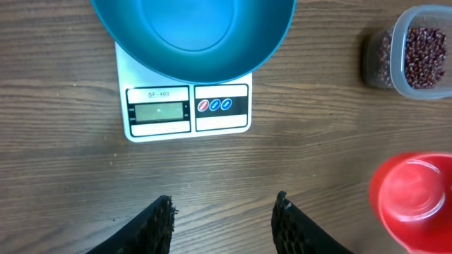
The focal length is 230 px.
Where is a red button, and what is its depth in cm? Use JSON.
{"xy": [203, 106], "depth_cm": 27.2}
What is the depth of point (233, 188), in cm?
31.9
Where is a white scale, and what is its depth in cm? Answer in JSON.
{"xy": [173, 109], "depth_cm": 26.2}
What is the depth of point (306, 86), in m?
0.34
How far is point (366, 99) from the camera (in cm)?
37.3
